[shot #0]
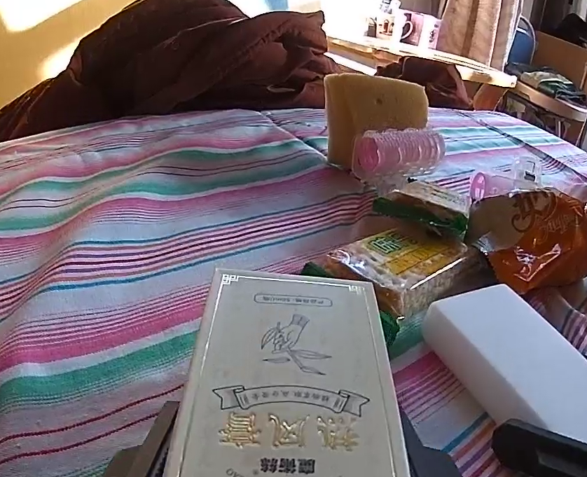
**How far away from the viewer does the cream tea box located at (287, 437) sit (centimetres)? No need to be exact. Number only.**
9

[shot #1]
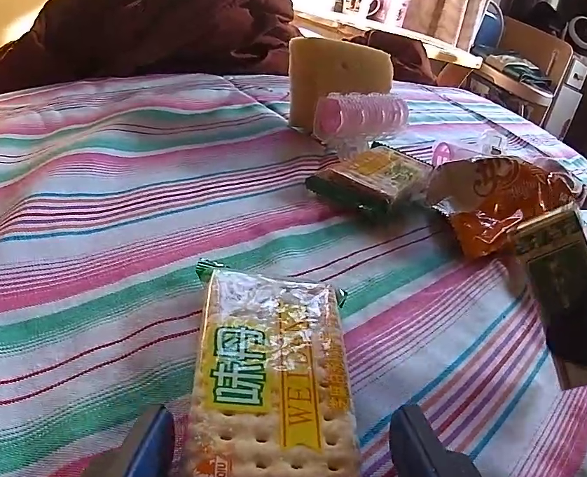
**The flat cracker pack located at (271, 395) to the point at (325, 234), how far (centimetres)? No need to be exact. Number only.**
15

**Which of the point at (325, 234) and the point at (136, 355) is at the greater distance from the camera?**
point at (325, 234)

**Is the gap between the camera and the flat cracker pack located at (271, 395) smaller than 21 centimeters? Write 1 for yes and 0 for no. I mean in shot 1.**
1

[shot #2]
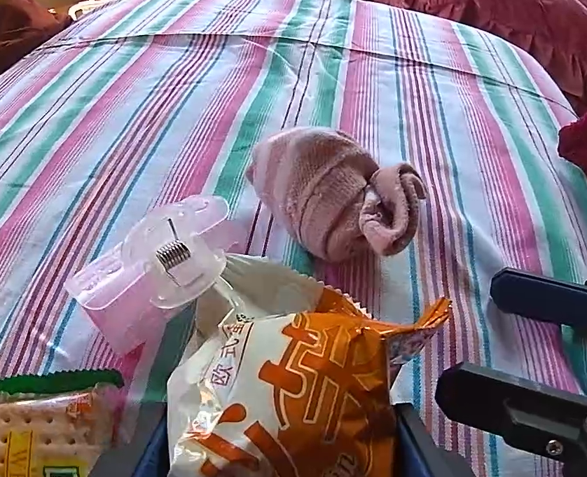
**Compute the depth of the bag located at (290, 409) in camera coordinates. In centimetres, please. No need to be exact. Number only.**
9

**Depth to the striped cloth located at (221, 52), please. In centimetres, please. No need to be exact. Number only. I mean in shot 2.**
34

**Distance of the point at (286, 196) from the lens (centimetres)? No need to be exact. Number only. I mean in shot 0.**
31

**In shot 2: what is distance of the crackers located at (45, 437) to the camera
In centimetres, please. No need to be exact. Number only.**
11

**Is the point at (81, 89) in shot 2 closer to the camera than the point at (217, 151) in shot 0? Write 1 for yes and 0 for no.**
1

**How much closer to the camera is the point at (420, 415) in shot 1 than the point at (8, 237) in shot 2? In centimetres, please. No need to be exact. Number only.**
9

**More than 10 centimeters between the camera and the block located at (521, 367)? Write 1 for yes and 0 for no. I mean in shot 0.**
1

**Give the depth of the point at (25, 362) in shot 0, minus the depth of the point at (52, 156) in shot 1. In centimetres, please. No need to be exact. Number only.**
-14

